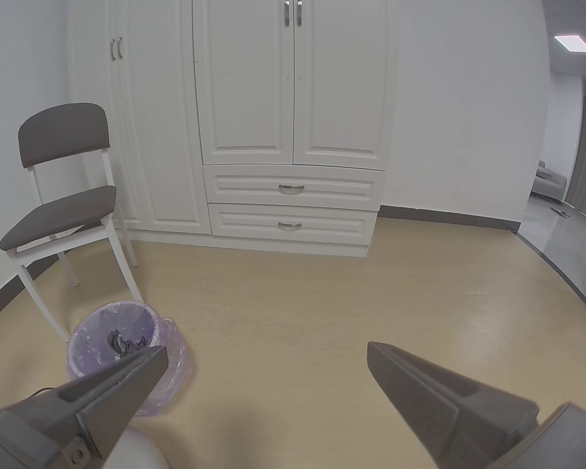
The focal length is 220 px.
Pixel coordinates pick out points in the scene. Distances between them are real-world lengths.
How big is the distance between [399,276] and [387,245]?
29.5 cm

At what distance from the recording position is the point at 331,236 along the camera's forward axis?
3.428 ft

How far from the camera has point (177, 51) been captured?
0.653m

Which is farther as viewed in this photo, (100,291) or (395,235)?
(395,235)

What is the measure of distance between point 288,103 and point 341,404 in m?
1.008

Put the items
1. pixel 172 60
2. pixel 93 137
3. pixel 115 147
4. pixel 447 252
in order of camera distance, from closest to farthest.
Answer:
1. pixel 93 137
2. pixel 172 60
3. pixel 115 147
4. pixel 447 252

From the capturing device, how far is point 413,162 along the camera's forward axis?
137.8 cm

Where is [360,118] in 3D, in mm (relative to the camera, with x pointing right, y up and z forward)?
(270, 449, 789)

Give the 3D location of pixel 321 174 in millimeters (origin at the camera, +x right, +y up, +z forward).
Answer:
(121, 248, 901)

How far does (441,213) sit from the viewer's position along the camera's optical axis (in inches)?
60.31

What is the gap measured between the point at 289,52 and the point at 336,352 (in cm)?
105.4

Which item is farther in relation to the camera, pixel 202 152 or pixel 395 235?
pixel 395 235

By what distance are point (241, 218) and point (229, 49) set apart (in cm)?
73.5

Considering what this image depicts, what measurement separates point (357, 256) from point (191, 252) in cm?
86.5

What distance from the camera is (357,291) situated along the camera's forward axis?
0.892 m

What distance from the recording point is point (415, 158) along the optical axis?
1.363m

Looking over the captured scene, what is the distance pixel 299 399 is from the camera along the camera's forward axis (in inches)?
19.59

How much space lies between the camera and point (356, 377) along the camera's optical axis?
22.18 inches

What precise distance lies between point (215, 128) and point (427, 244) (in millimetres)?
1345

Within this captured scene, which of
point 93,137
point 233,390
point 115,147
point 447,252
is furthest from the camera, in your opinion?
point 447,252

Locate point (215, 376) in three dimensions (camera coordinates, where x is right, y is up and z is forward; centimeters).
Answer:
(-21.4, -40.8, 53.0)

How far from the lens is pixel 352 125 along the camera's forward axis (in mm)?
804

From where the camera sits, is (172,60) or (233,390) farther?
(172,60)
